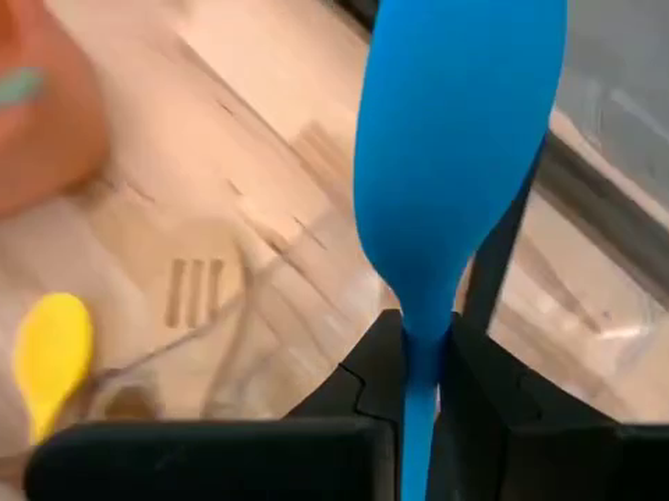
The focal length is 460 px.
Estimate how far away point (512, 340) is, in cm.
26.4
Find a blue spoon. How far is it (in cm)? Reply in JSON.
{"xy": [466, 56], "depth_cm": 7.3}
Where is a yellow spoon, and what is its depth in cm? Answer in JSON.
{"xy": [53, 347], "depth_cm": 26.4}
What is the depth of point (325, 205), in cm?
28.8
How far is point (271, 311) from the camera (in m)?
0.275
